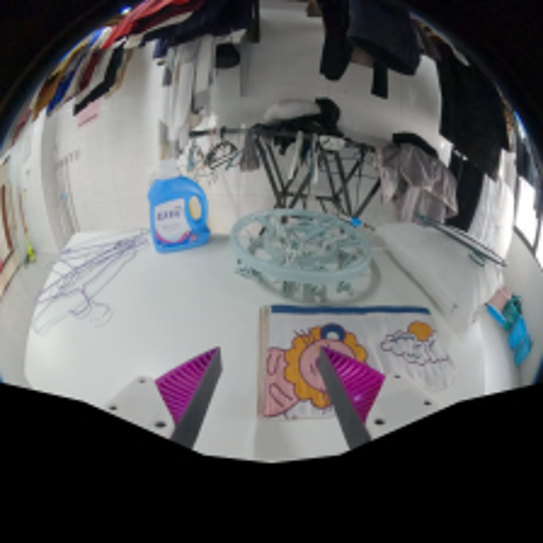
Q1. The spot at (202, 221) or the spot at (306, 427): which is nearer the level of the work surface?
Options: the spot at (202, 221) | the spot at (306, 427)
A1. the spot at (306, 427)

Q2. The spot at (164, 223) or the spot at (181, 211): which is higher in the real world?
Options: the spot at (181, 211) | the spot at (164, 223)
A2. the spot at (181, 211)

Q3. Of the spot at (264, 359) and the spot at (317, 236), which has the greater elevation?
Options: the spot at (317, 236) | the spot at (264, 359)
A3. the spot at (317, 236)

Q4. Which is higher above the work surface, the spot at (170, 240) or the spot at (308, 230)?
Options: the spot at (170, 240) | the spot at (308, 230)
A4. the spot at (308, 230)

